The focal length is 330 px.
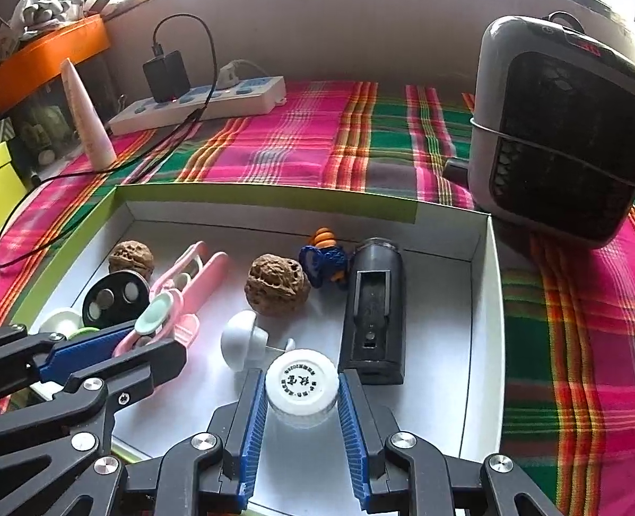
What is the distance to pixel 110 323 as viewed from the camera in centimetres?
14.3

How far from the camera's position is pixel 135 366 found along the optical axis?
0.339ft

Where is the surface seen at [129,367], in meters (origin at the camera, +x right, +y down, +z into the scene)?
(-0.069, 0.039, 0.101)

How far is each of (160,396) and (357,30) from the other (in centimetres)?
49.4

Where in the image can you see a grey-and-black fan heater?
[566,127]

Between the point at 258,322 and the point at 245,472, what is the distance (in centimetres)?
9.1

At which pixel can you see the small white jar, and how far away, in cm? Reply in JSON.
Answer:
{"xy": [302, 390], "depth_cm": 10.6}

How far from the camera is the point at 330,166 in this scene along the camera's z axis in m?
0.24

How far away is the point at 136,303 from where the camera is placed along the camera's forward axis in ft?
0.48

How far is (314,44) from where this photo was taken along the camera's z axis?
41.7cm

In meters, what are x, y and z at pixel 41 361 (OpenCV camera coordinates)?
(-0.110, 0.038, 0.090)

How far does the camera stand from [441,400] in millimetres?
120

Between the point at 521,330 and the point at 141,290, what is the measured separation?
7.69 inches

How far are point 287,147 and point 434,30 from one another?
1.030 feet

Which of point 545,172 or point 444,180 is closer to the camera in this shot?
point 545,172

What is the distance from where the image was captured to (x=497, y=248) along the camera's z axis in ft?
0.57

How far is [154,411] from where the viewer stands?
4.91 inches

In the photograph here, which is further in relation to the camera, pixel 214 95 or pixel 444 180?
pixel 214 95

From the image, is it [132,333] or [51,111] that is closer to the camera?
[132,333]
